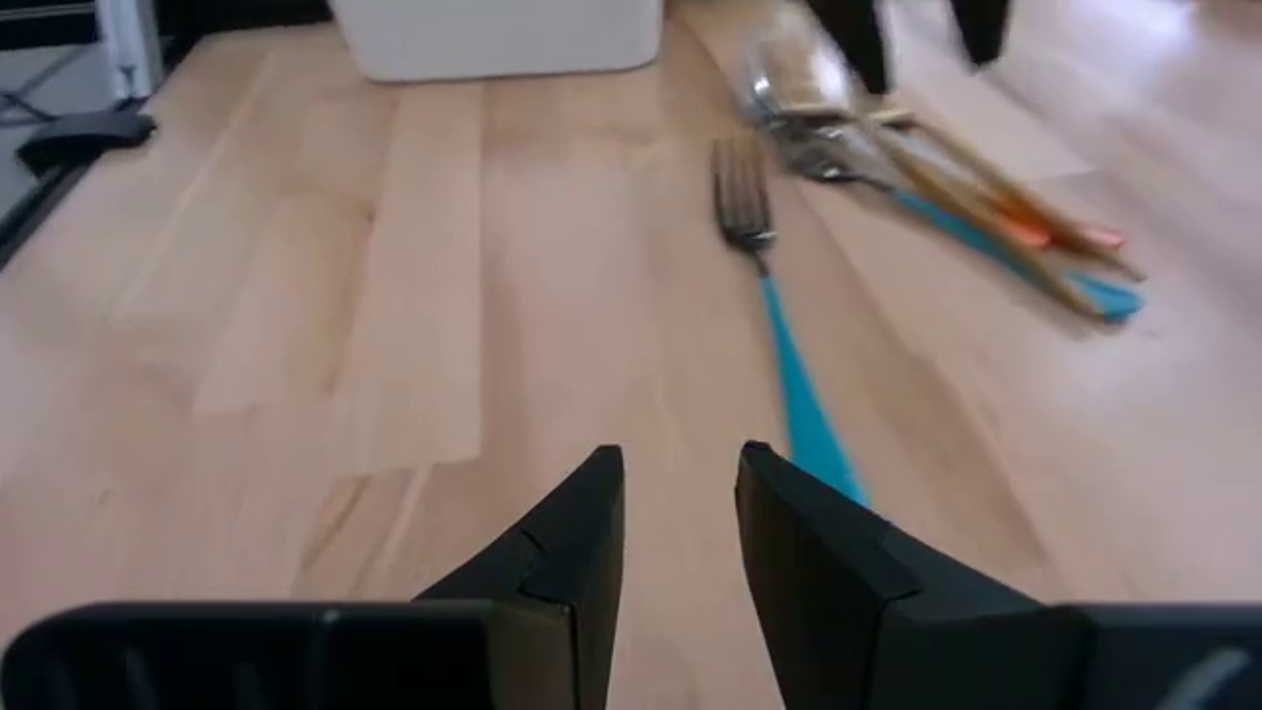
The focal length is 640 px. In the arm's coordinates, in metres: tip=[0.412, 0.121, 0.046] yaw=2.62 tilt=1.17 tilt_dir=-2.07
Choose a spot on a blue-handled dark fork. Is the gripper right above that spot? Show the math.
Blue-handled dark fork: at (742, 206)
Spot straight below the gripper: (684, 621)
Offset right in the picture ≈ 0.034 m
Offset up in the picture ≈ 0.173 m
Picture right, in the arm's axes = (cos(yaw), sin(yaw)) = (cos(2.62), sin(2.62)) = (-0.867, 0.498)
Picture up, in the arm's axes = (-sin(yaw), cos(yaw)) = (-0.498, -0.867)
Move = offset right × picture right + offset up × picture up = 0.034 × (-0.867, 0.498) + 0.173 × (-0.498, -0.867) = (-0.116, -0.133) m
Goal = tip + move = (0.412, 0.121) + (-0.116, -0.133) = (0.296, -0.012) m
Distance to move = √((-0.116)² + (-0.133)²) = 0.176 m
Lined up (within 0.02 m)? 0.176 ≥ 0.02, so no
